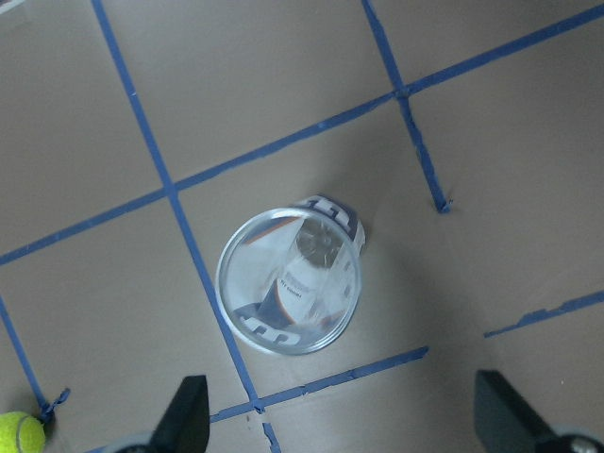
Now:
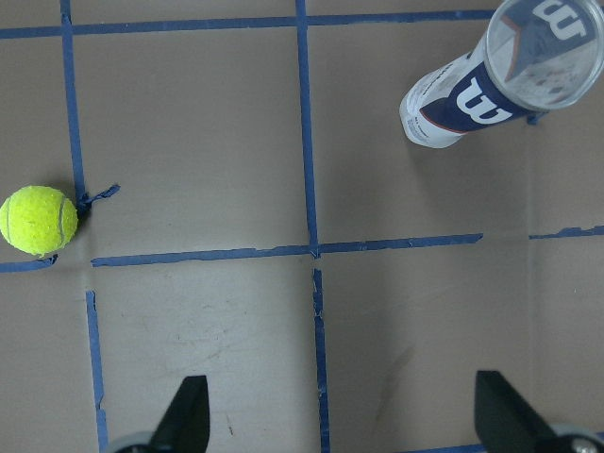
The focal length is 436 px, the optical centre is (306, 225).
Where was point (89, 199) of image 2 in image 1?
[49, 408]
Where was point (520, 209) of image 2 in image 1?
[463, 309]
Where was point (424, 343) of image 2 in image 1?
out of view
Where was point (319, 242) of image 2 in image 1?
[258, 396]
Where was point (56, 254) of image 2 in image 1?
out of view
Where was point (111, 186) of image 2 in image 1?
[63, 391]
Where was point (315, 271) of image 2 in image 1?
[265, 425]
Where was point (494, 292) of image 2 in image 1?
[464, 404]
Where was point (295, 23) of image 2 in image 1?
[165, 193]
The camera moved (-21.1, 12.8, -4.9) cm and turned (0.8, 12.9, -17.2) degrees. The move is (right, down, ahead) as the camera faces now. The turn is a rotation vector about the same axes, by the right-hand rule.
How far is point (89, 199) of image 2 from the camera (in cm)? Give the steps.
In image 1: (49, 408)
Lens distortion: small
Corrected for the turn = (49, 408) rotated by (-0.8, -12.9, 17.2) degrees = (-165, 334)
Parallax in x = -165 - 89 = -254 px
Pixels from centre = -165 - 306 = -471 px
Depth = (focal length * move right - pixels from centre * move ahead) / parallax = (436 * (-21.1) - (-471) * (-4.9)) / (-254) = (-9199.6 - 2307.9) / (-254) = -11507.5 / (-254) = 45.3 cm
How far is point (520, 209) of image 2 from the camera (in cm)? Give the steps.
In image 1: (463, 309)
Lens distortion: small
Corrected for the turn = (463, 309) rotated by (-0.8, -12.9, 17.2) degrees = (330, 338)
Parallax in x = 330 - 520 = -190 px
Pixels from centre = 330 - 306 = 24 px
Depth = (focal length * move right - pixels from centre * move ahead) / parallax = (436 * (-21.1) - 24 * (-4.9)) / (-190) = (-9199.6 - (-117.6)) / (-190) = -9082 / (-190) = 47.8 cm
